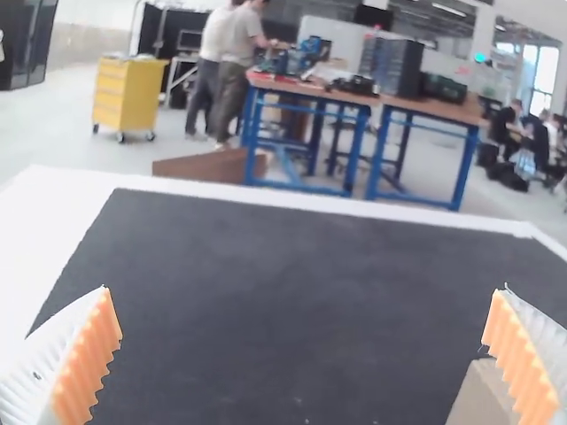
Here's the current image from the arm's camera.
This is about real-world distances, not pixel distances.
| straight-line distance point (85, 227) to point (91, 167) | 3.33 m |
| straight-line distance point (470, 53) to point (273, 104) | 5.67 m |
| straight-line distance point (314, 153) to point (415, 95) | 1.58 m |
